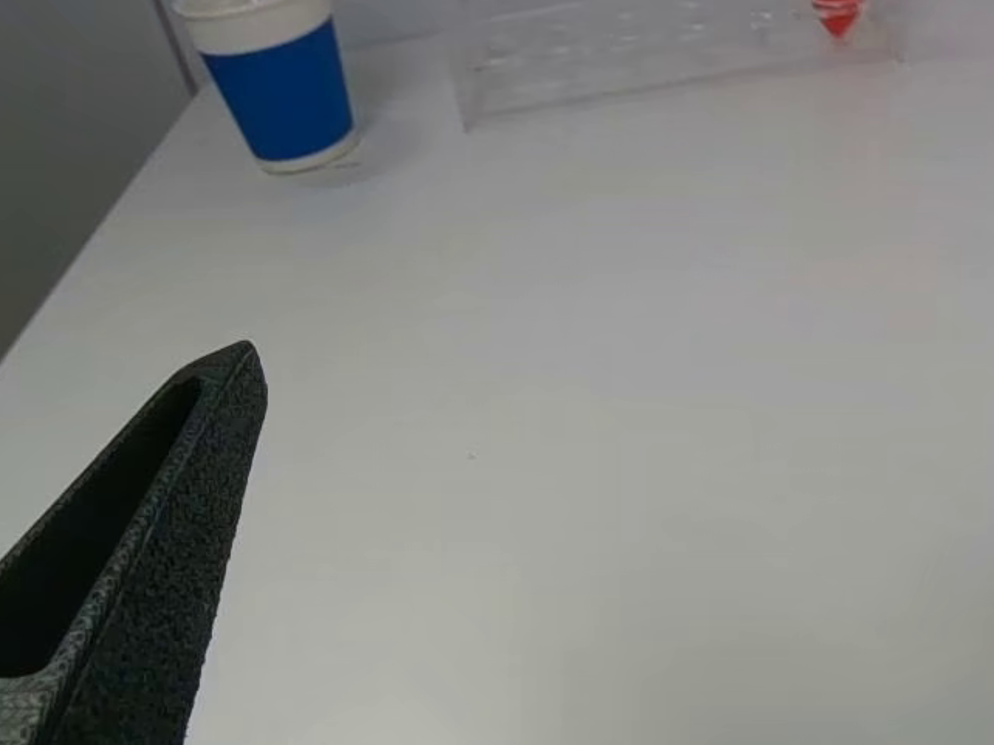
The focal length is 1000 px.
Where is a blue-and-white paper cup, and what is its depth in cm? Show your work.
Position in the image: (262, 39)
Edges: (217, 83), (340, 55)
Apparent span = sqrt((340 - 217)^2 + (83 - 55)^2) = 126 px
Physical span ≈ 6.5 cm
Distance = focal length * physical span / apparent span = 1000 * 6.5 / 126 = 51.6 cm
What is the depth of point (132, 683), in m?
0.085
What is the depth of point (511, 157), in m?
0.517
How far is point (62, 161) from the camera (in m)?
0.816
